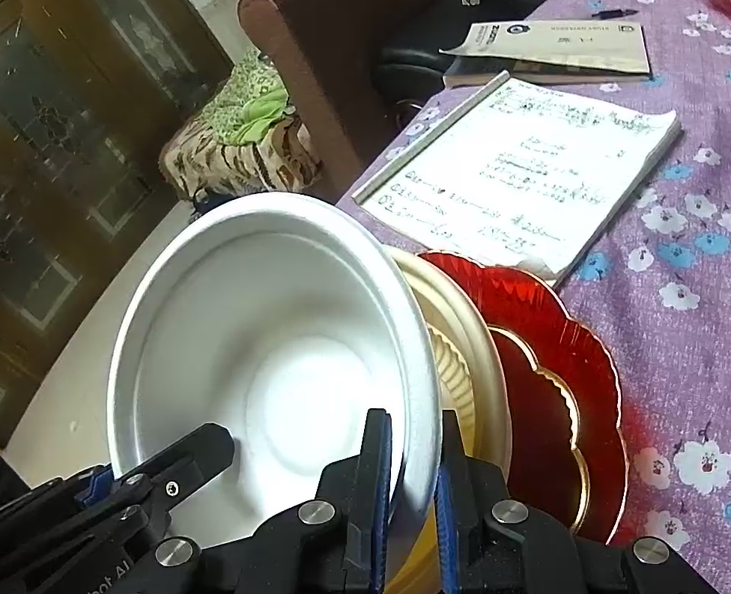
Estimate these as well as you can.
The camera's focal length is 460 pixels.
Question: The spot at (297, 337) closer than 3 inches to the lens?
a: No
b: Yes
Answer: a

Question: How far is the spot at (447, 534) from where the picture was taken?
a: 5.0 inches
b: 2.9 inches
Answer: b

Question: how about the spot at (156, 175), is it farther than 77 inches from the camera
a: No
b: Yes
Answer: b

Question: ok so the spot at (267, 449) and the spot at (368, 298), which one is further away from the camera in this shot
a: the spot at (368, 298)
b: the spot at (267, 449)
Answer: b

